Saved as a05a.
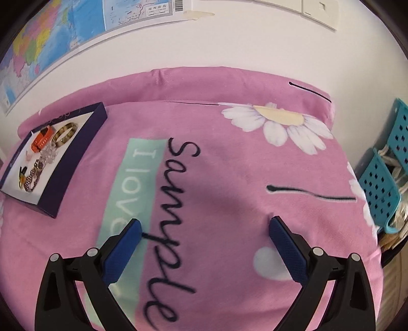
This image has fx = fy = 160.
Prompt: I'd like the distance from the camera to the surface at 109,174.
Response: about 143 millimeters

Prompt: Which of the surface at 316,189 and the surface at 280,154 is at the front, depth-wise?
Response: the surface at 316,189

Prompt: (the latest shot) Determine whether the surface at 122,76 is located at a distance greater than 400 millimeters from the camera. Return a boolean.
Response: false

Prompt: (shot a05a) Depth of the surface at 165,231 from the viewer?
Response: about 110 millimeters

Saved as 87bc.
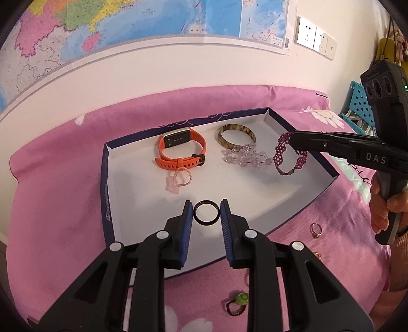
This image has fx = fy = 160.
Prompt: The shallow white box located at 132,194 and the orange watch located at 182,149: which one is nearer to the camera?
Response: the shallow white box

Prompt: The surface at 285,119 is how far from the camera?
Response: about 302 millimeters

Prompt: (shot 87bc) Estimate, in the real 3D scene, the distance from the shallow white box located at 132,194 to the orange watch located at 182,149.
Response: about 95 millimeters

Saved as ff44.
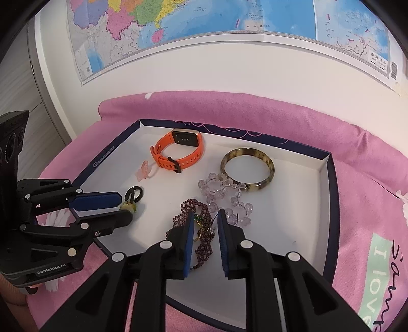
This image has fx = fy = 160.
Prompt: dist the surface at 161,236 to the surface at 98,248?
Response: about 81 millimeters

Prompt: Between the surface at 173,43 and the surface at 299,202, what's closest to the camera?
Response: the surface at 299,202

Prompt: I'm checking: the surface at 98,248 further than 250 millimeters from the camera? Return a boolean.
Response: false

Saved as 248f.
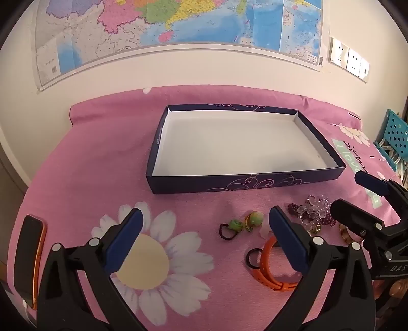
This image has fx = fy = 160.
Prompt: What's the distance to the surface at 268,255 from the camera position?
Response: about 122 millimeters

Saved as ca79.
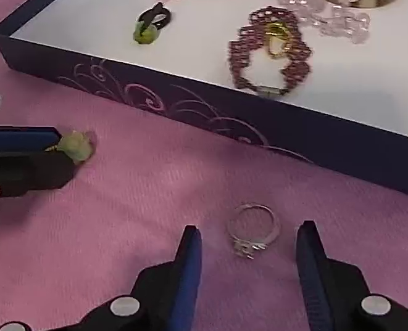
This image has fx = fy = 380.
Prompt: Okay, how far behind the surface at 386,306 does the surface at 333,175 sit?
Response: about 69 millimeters

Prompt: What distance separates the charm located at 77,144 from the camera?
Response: about 168 millimeters

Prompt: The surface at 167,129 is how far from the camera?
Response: about 173 millimeters

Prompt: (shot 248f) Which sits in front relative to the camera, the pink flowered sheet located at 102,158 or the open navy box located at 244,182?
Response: the open navy box

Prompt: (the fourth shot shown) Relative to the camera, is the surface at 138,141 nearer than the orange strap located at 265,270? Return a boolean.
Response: false

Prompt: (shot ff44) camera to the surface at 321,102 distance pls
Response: about 171 millimeters

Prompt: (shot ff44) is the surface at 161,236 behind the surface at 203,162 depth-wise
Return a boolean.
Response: false

